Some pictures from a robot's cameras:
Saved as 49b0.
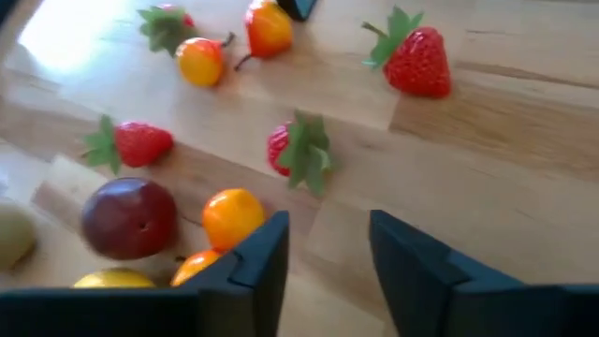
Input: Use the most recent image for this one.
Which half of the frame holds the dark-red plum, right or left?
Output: left
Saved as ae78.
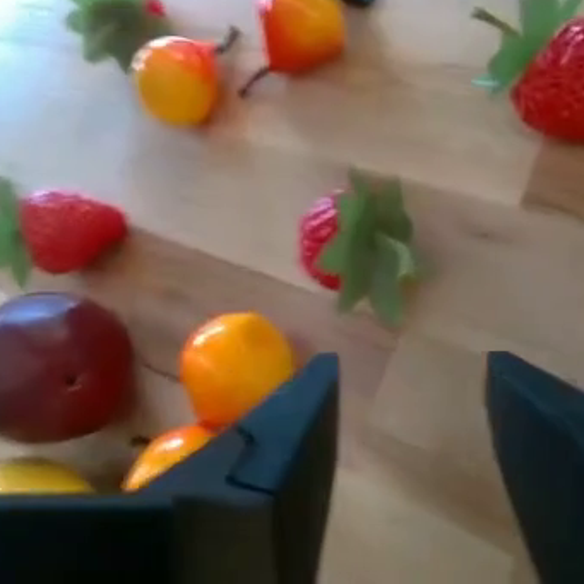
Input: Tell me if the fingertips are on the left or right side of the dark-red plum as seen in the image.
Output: right
